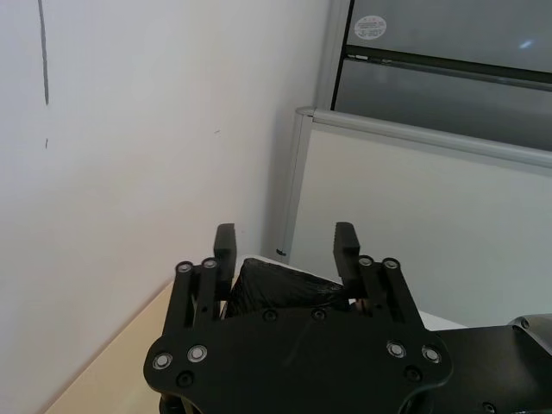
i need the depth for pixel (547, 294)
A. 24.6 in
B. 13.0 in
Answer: A
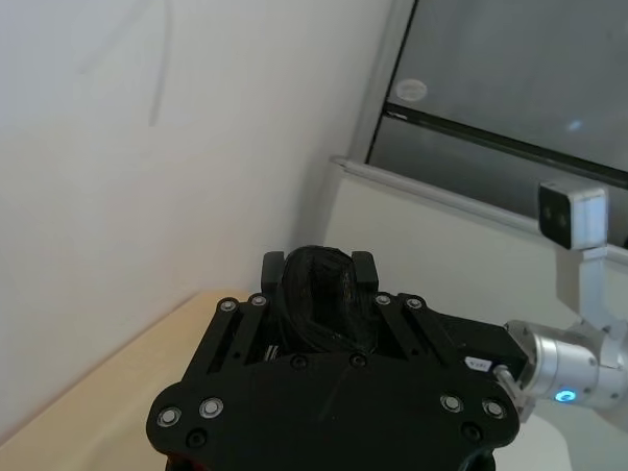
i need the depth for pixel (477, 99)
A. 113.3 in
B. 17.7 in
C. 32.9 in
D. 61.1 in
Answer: C
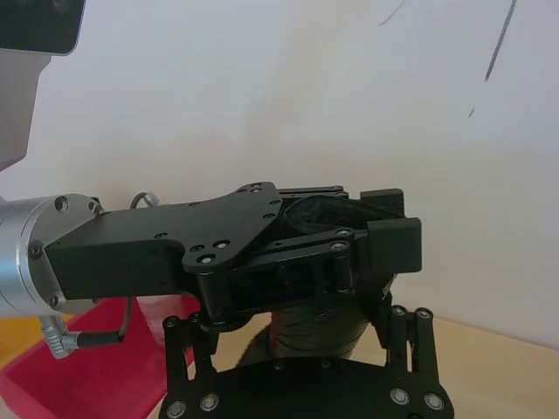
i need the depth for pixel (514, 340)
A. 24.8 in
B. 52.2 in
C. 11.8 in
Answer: C
